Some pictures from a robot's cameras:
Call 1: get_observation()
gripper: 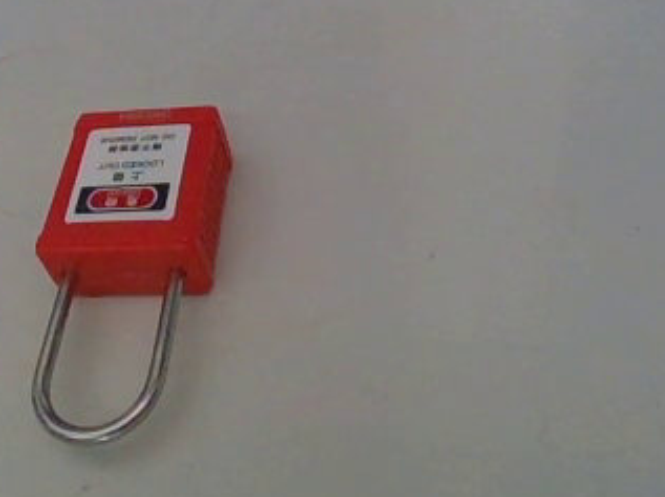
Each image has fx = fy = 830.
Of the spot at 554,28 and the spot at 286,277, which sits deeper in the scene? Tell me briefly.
the spot at 554,28
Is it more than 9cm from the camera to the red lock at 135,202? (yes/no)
yes
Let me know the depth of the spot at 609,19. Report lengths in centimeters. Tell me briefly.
Around 23.7cm.
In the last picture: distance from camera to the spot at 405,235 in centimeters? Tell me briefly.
20.2cm.
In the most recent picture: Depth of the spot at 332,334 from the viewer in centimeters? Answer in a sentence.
That's 18.9cm.
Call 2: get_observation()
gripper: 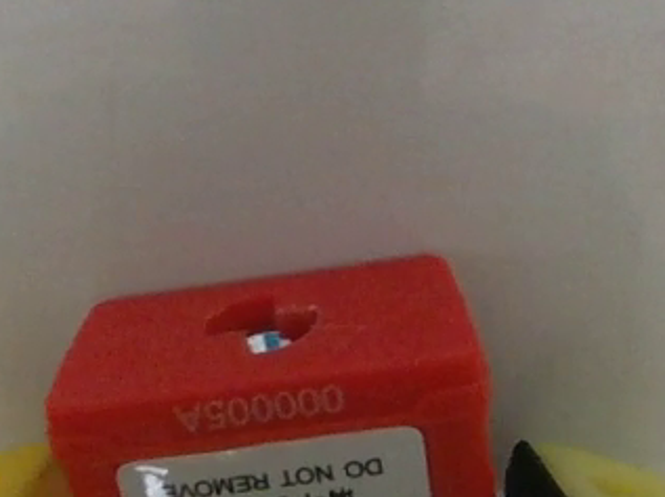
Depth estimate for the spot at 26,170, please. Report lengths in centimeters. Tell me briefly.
Around 8.2cm.
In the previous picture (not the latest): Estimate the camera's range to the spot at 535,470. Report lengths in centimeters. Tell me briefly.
About 16.7cm.
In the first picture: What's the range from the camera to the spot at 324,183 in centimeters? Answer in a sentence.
Its depth is about 21.4cm.
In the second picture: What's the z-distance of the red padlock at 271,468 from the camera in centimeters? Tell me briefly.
Approximately 7.3cm.
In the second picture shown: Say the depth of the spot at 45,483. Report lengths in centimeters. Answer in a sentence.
It's roughly 8.3cm from the lens.
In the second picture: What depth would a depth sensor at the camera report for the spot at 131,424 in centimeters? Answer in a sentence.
I'd estimate 7.1cm.
